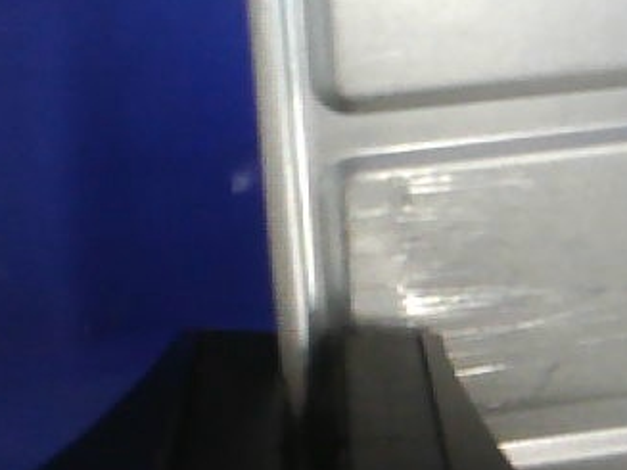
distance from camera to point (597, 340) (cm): 13
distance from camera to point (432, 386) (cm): 10
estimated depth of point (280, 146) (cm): 11
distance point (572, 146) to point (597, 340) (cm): 3
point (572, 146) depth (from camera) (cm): 12
